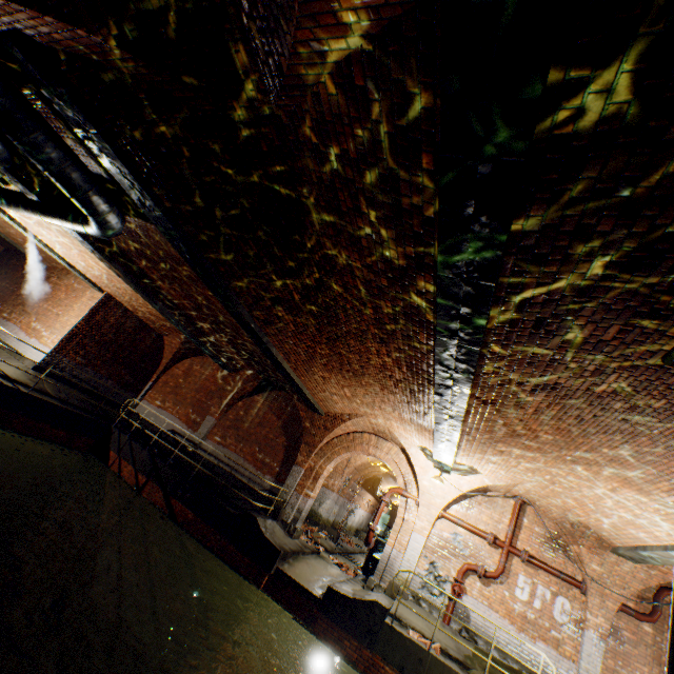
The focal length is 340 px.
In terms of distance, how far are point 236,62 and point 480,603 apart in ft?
45.4

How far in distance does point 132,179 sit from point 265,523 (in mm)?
10528

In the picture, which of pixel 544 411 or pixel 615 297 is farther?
pixel 544 411

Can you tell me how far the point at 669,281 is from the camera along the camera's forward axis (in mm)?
2814

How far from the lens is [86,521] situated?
12.1 m

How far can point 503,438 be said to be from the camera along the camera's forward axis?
717 centimetres

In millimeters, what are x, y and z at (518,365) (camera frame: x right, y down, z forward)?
(2468, 393, 4578)

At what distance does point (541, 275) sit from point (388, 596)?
11104 mm

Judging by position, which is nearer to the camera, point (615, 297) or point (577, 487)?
point (615, 297)

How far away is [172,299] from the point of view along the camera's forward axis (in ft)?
35.6

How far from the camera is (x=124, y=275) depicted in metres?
10.0

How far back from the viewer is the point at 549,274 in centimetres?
310

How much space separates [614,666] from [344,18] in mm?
14721

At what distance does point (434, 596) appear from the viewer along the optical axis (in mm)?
10555

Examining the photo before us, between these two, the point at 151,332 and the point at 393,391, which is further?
the point at 151,332

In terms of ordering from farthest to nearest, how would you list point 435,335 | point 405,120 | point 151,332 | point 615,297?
point 151,332, point 435,335, point 615,297, point 405,120

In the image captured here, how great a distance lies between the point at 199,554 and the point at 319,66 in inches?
503

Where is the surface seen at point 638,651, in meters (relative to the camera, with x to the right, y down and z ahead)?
(8.05, 8.39, 8.99)

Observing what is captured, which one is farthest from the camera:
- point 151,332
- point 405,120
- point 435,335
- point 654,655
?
point 151,332

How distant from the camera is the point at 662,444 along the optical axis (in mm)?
4848

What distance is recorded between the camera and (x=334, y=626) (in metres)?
8.97

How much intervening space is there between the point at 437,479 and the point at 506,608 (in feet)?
13.9

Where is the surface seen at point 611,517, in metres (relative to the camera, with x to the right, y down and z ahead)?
(6.50, 4.28, 7.99)
